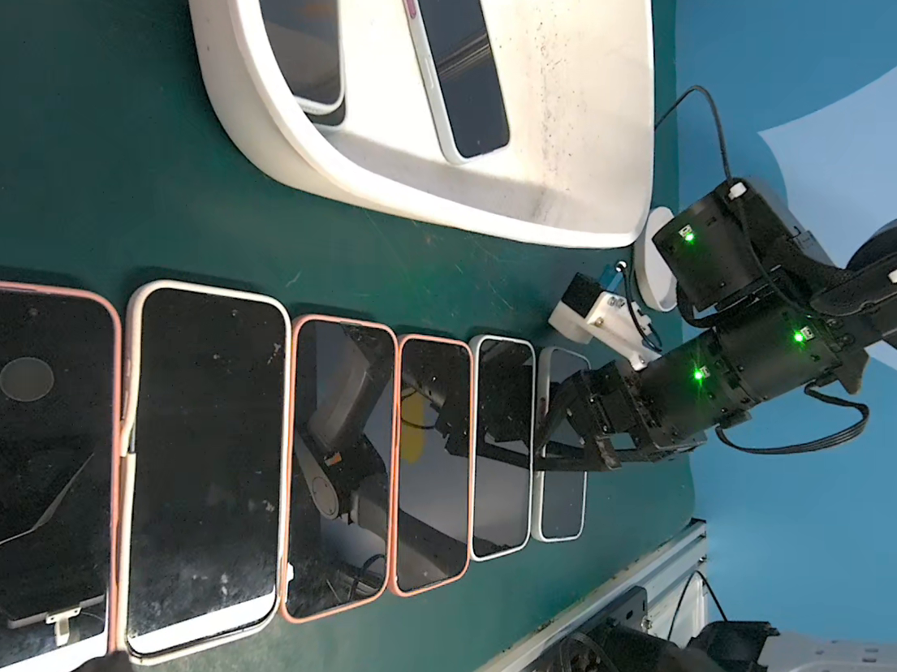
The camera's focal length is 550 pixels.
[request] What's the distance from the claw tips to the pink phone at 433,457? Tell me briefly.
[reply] About 257 mm from the pink phone at 433,457.
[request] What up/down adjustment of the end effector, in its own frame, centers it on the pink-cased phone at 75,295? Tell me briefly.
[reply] Approximately 8 mm up.
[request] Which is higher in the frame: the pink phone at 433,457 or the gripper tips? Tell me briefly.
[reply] In the frame, the pink phone at 433,457 appears higher than the gripper tips.
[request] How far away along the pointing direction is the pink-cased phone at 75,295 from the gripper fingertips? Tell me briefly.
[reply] About 133 mm.
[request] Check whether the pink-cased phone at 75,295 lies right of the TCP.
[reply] no
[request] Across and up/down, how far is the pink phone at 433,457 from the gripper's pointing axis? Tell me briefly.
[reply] Move the gripper 22 mm right and 133 mm down.
